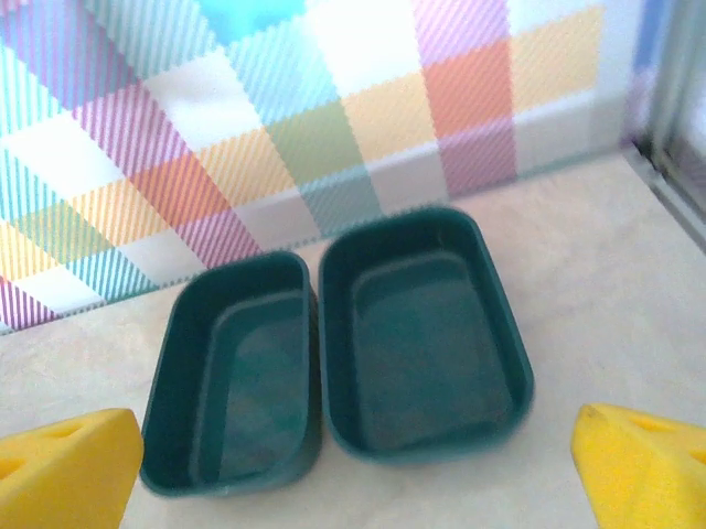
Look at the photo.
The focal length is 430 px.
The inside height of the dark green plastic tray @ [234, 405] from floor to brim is 6.4 centimetres.
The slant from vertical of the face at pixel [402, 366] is 90 degrees.
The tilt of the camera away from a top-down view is 43 degrees.
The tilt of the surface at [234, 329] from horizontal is 2 degrees.
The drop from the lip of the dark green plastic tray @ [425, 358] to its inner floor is 6.6 centimetres.
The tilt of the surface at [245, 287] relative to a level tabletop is 87 degrees.
